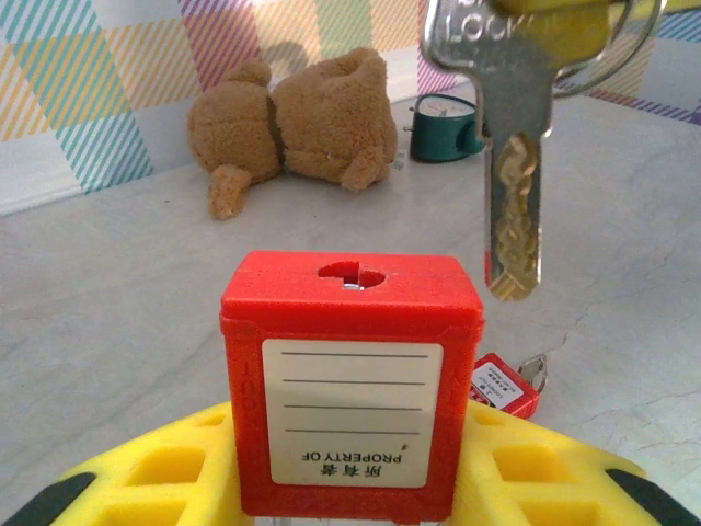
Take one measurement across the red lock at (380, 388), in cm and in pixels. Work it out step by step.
True size ≈ 3.6 cm
Opposite edges: (231, 384), (468, 391)
Size in the image = √((468 - 231)² + (391 - 384)²) = 237 px
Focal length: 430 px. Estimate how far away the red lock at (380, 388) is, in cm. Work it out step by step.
Depth = focal length × true size / size in the image = 430 × 3.6 / 237 = 6.5 cm
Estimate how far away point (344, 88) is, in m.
0.42
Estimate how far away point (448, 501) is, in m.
0.07
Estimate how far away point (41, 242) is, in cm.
44.1
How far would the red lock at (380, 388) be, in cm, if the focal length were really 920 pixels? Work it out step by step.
Depth = focal length × true size / size in the image = 920 × 3.6 / 237 = 14.0 cm
